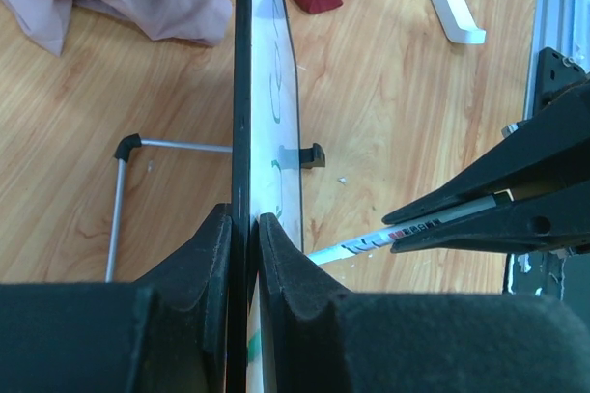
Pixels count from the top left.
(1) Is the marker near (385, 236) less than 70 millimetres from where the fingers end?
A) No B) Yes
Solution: A
